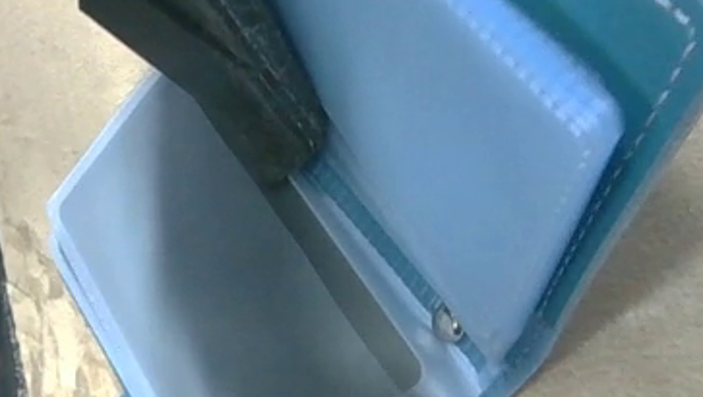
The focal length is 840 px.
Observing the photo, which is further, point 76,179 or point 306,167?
point 76,179

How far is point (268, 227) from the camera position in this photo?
0.540 ft

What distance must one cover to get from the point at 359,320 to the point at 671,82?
0.078m

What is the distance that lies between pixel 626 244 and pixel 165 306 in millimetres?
90

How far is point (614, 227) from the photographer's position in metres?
0.104

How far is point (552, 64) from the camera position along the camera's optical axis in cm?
9.3

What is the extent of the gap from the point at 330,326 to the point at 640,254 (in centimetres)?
5.3

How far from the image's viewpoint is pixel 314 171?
0.524 ft

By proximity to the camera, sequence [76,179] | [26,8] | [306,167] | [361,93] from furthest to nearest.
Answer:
[26,8] → [76,179] → [306,167] → [361,93]

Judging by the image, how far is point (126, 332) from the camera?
179mm

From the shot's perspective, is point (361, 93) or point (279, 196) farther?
point (279, 196)

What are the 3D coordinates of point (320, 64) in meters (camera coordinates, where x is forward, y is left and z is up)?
(0.138, 0.006, 0.021)

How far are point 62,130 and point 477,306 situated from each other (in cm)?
13.9

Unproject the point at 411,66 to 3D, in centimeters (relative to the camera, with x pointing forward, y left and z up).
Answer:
(11.3, -0.7, 1.7)

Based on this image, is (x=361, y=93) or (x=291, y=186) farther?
(x=291, y=186)

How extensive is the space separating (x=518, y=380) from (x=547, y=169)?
0.054m

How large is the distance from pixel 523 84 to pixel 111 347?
0.122 m

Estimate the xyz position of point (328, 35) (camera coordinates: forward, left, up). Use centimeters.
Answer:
(13.0, 0.4, 2.4)

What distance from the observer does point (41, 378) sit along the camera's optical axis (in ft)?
0.770

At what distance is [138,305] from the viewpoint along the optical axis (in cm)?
17.8

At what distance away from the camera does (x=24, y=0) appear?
0.771ft

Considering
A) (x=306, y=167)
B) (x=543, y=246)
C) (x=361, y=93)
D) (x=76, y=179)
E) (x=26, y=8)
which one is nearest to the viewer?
(x=543, y=246)

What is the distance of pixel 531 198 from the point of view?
4.13 inches
